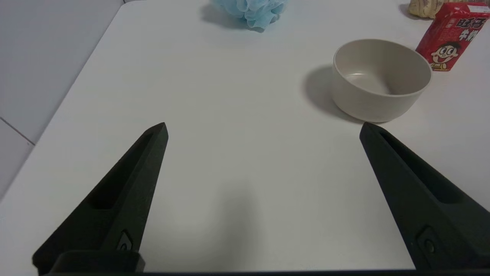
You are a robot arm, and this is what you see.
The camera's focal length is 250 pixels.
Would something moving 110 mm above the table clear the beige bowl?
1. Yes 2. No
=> 1.
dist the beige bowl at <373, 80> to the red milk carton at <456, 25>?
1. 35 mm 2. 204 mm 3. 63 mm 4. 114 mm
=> 4.
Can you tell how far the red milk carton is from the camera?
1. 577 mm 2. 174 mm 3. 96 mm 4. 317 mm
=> 4.
